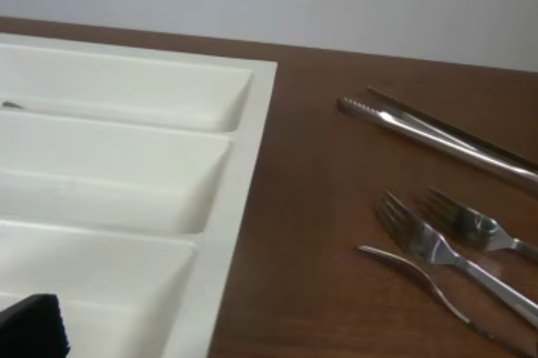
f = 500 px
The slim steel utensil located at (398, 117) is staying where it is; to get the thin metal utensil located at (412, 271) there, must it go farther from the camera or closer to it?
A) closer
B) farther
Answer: B) farther
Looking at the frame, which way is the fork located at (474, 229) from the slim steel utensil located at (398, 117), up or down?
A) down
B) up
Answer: A) down
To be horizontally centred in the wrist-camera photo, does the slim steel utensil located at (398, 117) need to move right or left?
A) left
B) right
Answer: A) left
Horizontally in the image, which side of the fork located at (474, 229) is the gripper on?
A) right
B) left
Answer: B) left
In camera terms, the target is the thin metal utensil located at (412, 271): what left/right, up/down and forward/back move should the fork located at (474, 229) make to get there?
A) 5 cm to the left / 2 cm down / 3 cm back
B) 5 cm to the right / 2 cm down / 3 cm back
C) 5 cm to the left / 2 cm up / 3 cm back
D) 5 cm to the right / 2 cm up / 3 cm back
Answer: A) 5 cm to the left / 2 cm down / 3 cm back
